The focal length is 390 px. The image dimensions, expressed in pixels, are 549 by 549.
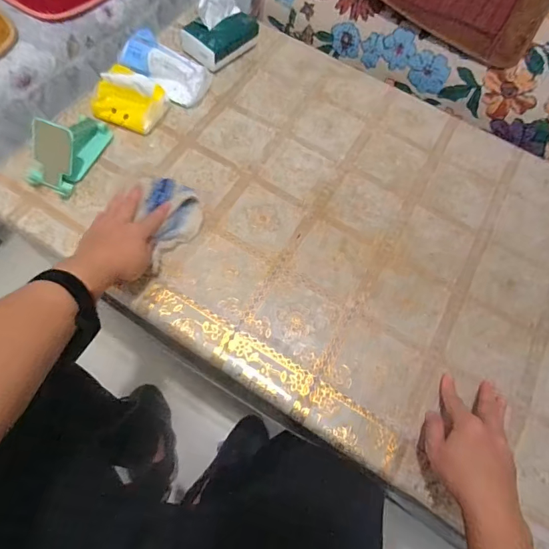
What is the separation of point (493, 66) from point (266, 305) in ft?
2.692

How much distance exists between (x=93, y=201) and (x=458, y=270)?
0.556 metres

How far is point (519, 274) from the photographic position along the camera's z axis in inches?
23.38

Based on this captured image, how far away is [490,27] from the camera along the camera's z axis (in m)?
0.908

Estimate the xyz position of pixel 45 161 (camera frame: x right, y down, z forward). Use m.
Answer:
(-0.333, -0.163, 0.555)

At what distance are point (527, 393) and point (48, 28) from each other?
115.2 cm

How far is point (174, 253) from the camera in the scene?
0.557 metres

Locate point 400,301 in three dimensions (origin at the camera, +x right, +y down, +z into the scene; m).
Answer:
(0.179, 0.037, 0.570)

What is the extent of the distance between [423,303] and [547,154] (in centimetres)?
65.9

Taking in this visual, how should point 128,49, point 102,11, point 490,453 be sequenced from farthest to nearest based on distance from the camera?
point 102,11, point 128,49, point 490,453

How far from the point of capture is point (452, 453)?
428mm

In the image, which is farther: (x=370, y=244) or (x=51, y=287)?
(x=370, y=244)

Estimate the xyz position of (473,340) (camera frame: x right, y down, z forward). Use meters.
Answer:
(0.274, 0.089, 0.556)

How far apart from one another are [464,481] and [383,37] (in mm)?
976

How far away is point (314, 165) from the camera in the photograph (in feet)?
2.096

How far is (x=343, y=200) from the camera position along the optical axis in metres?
0.622

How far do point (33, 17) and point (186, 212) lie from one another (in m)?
0.683

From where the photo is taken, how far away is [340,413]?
19.86 inches

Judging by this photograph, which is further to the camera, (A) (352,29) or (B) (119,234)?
(A) (352,29)

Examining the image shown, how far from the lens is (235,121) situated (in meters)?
0.661

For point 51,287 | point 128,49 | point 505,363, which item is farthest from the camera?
point 128,49

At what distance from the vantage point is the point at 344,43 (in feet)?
3.279

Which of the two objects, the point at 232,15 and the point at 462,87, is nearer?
the point at 232,15
